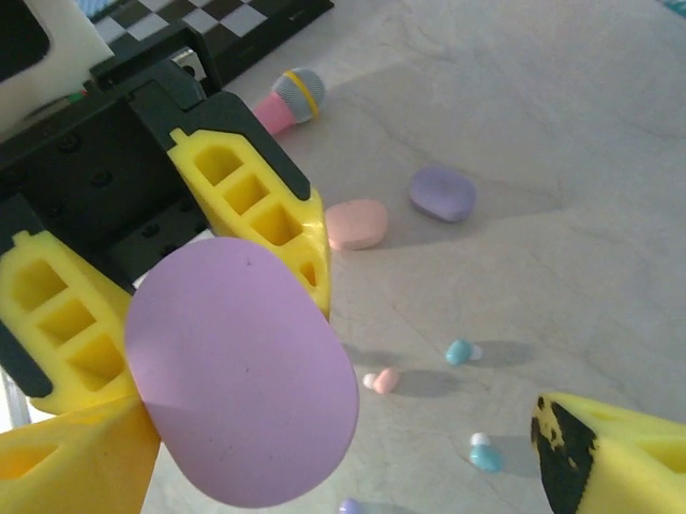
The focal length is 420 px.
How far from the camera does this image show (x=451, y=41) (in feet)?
1.580

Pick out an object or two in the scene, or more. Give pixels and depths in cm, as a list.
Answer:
- pink earbud (382, 380): 32.2 cm
- lavender case (241, 369): 8.4 cm
- pink case (355, 223): 36.7 cm
- teal earbud (460, 350): 32.5 cm
- tabletop (557, 161): 40.1 cm

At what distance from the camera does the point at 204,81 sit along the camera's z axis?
0.137 metres

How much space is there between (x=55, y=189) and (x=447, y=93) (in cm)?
41.6

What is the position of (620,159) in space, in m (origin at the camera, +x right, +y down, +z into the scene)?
(0.267, -0.094, 0.395)

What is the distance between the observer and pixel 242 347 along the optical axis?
85 mm

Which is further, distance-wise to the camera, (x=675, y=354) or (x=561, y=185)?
(x=561, y=185)

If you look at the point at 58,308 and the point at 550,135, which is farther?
the point at 550,135

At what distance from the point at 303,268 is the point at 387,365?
0.249 meters

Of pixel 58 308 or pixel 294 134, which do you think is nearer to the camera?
pixel 58 308

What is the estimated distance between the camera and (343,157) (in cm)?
42.9

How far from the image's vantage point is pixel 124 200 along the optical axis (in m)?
0.139

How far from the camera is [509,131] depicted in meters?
0.421

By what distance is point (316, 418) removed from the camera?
0.082 metres

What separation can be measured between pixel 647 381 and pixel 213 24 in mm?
542

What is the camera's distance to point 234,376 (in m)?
0.084

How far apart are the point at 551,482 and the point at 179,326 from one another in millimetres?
84

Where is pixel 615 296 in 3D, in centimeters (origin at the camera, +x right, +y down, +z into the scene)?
(22.8, 3.1, 34.2)
